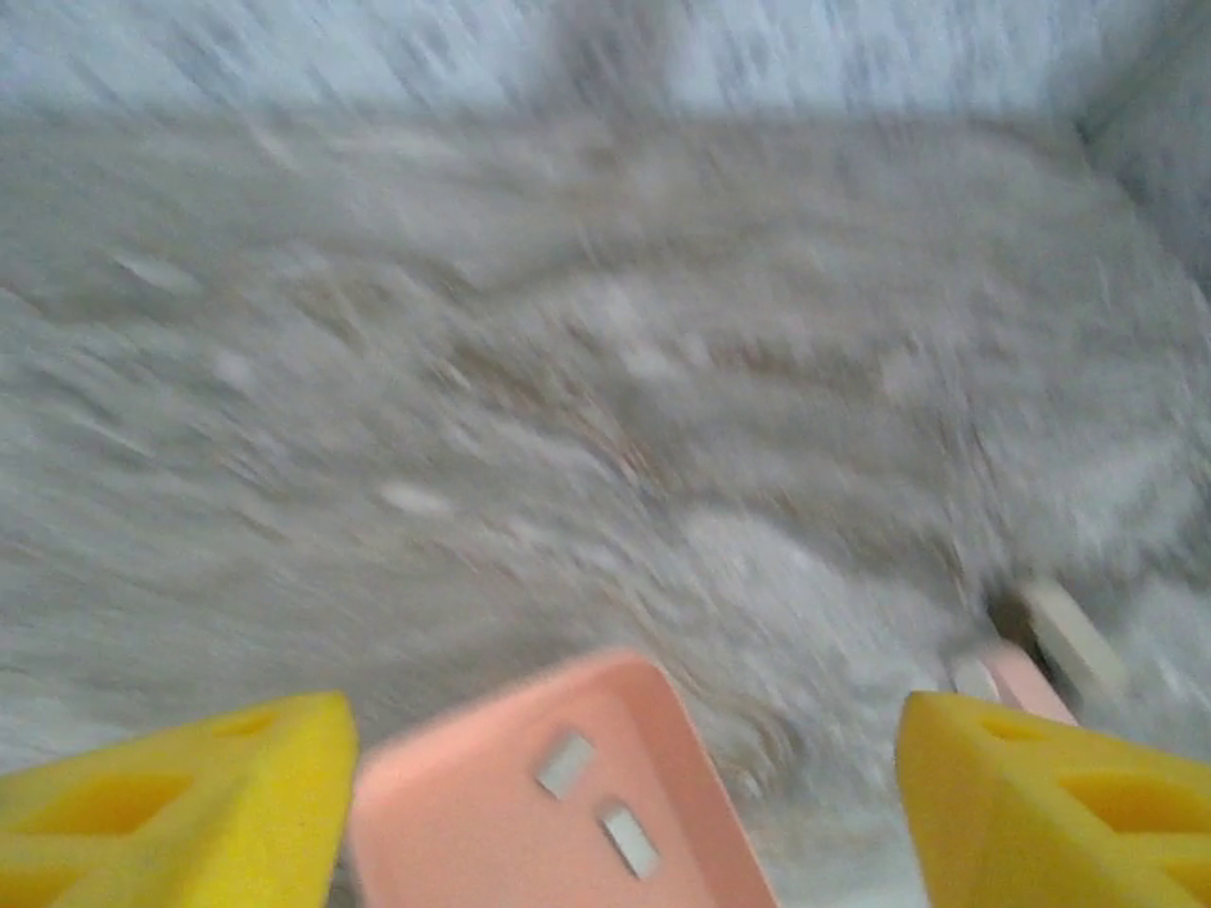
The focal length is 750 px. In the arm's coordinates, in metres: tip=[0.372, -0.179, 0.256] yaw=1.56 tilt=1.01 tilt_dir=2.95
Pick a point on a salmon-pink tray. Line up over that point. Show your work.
Salmon-pink tray: pixel (473, 833)
Going straight down, the gripper lands at: (461, 841)
Offset right in the image ≈ 0.005 m
Offset up in the image ≈ 0.003 m
Image right, in the arm's axes = (cos(yaw), sin(yaw)) = (cos(1.56), sin(1.56)) = (0.011, 1.000)
Image up, in the arm's axes = (-sin(yaw), cos(yaw)) = (-1.000, 0.011)
Move = offset right · image right + offset up · image up = 0.005 · (0.011, 1.000) + 0.003 · (-1.000, 0.011) = (-0.003, 0.005) m
Goal = tip + move = (0.372, -0.179) + (-0.003, 0.005) = (0.369, -0.174) m
Length of the move = √((-0.003)² + 0.005²) = 0.006 m
Already lined up (within 0.02 m)? 0.006 < 0.02, so yes
